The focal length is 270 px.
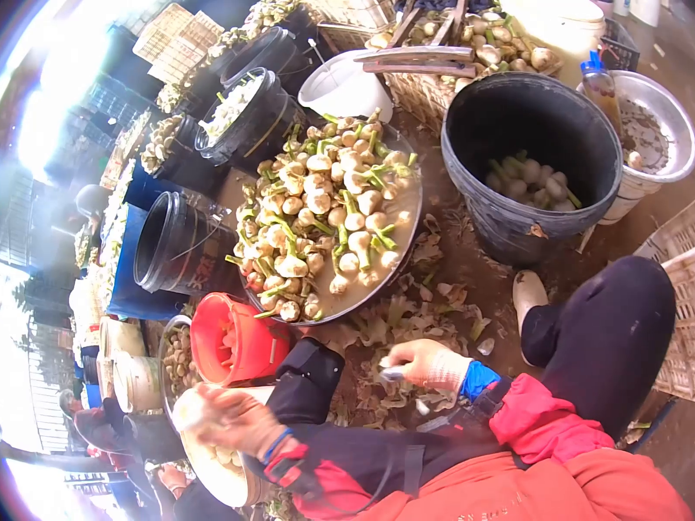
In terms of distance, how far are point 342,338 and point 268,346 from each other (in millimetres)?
231

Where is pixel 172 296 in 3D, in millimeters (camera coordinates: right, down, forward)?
(-896, 175, 1155)

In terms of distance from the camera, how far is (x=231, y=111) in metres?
0.779

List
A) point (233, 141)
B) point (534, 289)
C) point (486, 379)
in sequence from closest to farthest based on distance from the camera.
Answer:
point (486, 379)
point (534, 289)
point (233, 141)

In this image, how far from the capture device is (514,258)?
0.558 m

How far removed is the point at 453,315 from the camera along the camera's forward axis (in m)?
0.623

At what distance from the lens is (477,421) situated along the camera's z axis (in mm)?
298

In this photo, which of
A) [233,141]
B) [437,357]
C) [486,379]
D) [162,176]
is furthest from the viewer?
[162,176]

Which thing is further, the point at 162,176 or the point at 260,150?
the point at 162,176

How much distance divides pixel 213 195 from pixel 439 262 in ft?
4.400

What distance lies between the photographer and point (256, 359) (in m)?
0.713

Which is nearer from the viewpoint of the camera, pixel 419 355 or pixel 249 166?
pixel 419 355

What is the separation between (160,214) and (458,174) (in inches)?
45.96

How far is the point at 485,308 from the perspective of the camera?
1.973 feet

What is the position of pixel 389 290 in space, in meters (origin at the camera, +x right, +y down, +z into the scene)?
(0.116, 0.083, 0.731)

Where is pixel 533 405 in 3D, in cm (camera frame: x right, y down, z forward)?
(21.2, 17.0, 22.4)

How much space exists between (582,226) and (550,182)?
216 mm

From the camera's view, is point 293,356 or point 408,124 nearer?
point 293,356

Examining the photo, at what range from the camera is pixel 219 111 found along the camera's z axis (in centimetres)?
74.9

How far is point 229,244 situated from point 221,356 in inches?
16.78

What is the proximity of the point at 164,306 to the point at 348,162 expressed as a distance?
1.233 meters

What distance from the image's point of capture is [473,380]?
0.992 feet

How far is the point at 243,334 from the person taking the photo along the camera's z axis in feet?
2.318
